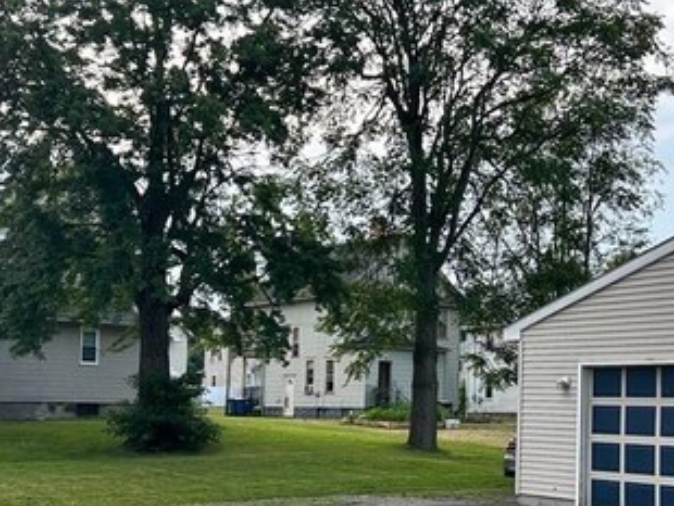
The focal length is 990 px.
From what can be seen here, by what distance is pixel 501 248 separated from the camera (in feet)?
87.9

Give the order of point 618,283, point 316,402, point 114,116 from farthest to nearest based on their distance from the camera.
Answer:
1. point 316,402
2. point 114,116
3. point 618,283

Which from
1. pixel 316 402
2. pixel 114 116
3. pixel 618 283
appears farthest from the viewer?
pixel 316 402

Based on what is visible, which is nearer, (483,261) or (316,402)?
(483,261)

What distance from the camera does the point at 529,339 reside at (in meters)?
15.2

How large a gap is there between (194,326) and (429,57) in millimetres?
9408

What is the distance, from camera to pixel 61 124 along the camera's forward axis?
23538 millimetres

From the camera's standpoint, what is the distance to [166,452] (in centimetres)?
2383

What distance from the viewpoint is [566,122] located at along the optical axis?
25.9 m

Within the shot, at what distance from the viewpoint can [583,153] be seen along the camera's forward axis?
2624cm

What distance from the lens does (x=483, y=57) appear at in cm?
2624

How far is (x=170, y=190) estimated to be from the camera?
25.4 metres

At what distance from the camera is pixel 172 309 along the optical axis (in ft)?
83.8

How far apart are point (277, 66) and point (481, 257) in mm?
7256

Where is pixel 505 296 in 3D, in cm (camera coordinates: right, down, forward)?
(449, 115, 2620)

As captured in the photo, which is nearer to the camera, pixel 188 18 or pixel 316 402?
pixel 188 18

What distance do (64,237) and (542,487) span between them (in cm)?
1417

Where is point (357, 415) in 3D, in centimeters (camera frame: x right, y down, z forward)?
(84, 670, 4049)

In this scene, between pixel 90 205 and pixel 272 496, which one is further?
pixel 90 205

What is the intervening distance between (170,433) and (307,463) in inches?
167

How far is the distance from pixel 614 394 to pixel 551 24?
14.8 meters

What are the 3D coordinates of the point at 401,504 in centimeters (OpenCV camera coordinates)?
(98, 388, 1496)

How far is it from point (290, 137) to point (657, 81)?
10059 millimetres
